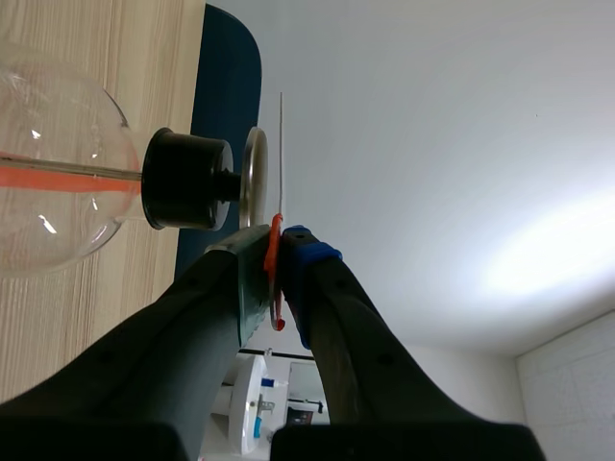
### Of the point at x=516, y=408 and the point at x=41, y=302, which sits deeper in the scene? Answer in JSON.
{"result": "point at x=516, y=408"}

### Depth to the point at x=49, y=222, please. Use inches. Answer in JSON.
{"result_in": 5.0}

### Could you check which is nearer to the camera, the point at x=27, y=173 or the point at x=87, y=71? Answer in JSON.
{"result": "point at x=27, y=173"}

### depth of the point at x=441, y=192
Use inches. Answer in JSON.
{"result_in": 51.0}

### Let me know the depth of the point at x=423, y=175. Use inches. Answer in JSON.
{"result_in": 48.8}

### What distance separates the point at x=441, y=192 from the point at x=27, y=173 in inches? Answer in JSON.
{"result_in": 51.1}

